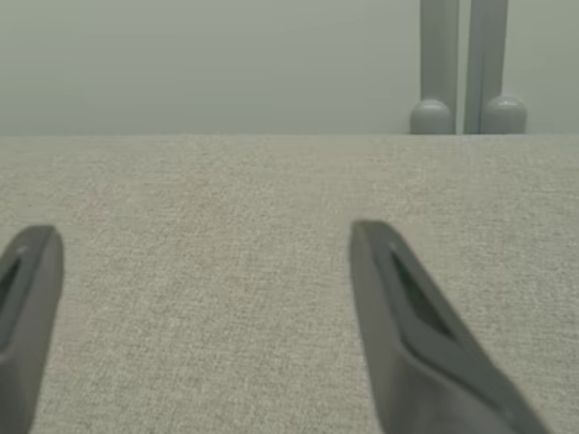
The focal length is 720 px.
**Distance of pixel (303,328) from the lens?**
29.4cm.

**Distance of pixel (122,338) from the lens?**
29.6cm.

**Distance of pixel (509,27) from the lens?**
70.0cm.

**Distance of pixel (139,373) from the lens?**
28.0cm.

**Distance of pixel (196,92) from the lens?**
78.3cm.

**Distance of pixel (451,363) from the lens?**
8.6cm.

